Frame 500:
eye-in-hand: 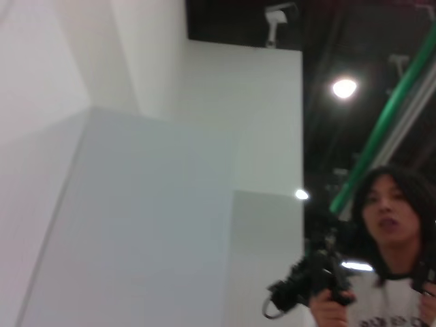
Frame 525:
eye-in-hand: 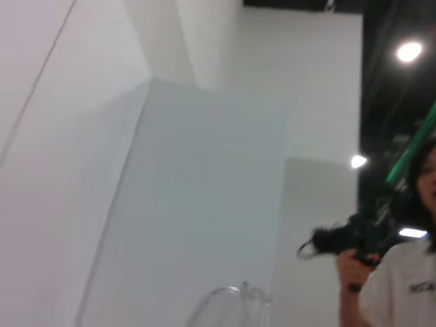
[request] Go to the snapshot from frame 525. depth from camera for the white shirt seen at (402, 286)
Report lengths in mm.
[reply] Around 1145 millimeters
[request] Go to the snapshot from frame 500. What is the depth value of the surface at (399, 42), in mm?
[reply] Around 3331 millimeters
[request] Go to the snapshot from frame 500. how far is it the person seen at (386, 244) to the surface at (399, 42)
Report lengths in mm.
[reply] Around 2692 millimeters
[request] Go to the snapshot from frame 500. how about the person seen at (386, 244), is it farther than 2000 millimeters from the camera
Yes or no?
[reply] No
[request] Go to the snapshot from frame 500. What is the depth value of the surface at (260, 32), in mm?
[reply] Around 2910 millimeters
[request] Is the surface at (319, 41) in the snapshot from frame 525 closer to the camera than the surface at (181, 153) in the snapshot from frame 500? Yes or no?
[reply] No
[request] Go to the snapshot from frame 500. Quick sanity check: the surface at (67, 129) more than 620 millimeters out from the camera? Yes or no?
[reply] Yes
